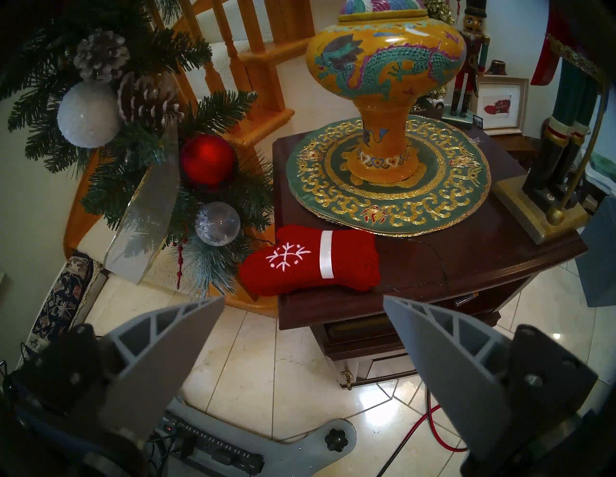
Horizontal move in the image needed to bring the white ball located at <88, 115> to the red mitten located at <309, 257>: right.
Looking at the image, the white ball located at <88, 115> is positioned relative to the red mitten located at <309, 257> in this vertical direction: up.
the depth move for the white ball located at <88, 115> to reach the ornament located at <217, 226>, relative to the camera, is farther
